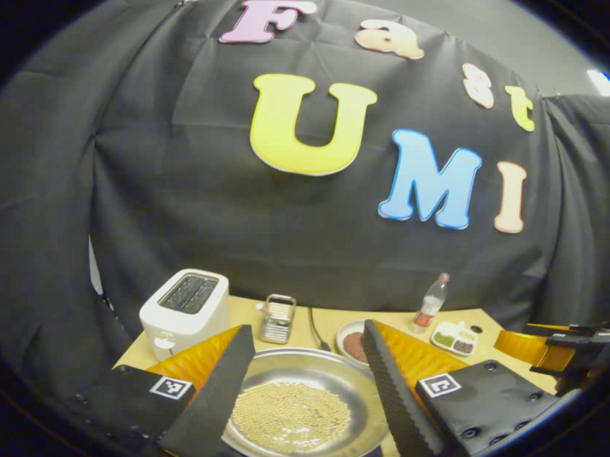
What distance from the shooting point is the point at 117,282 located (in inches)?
26.24

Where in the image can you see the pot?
(304, 405)

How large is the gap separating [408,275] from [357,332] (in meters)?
0.262

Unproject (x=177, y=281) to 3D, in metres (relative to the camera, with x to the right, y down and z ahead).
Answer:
(-0.287, 0.137, 0.460)

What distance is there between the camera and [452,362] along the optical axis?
7.5 centimetres

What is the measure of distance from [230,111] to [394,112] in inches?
17.41

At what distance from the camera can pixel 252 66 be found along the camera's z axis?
48.0 cm

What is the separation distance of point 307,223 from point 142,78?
743 mm

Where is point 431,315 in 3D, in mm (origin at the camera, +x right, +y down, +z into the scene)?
(378, 294, 579)

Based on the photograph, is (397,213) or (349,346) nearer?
(349,346)

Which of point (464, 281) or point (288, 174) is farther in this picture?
point (464, 281)

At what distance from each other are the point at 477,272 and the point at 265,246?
77.3 centimetres

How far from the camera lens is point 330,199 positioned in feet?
1.948

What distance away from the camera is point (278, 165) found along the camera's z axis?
55.9cm

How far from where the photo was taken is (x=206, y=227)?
2.028ft

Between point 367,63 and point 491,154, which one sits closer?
point 367,63

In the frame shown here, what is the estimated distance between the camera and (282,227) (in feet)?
2.037

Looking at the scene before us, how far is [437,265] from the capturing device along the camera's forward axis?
26.52 inches
